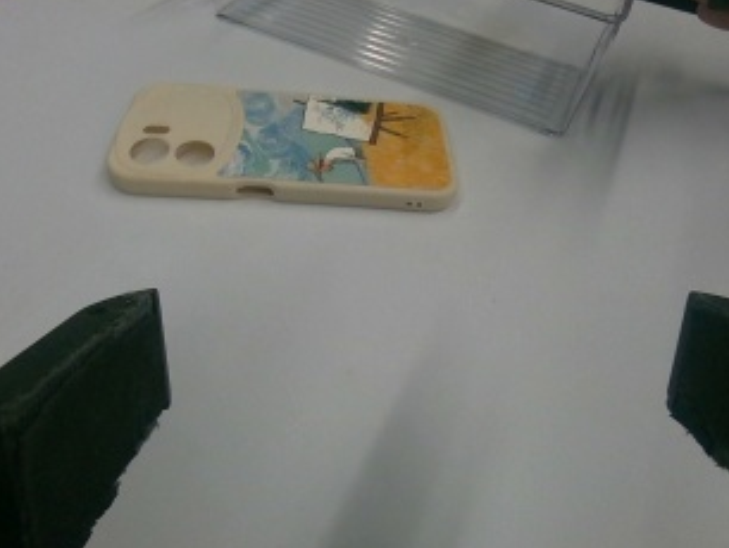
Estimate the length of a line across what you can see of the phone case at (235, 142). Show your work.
Real size ≈ 17.0 cm
Opposite edges: (116, 136), (449, 155)
Size in pixels = √((449 - 116)² + (155 - 136)²) = 334 px
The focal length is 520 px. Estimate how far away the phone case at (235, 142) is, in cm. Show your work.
Depth = focal length × real size / size in pixels = 520 × 17.0 / 334 = 26.5 cm
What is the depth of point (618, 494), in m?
0.185
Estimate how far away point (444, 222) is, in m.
0.260
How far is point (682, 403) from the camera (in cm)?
7.3
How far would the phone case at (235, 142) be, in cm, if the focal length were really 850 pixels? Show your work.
Depth = focal length × real size / size in pixels = 850 × 17.0 / 334 = 43.3 cm
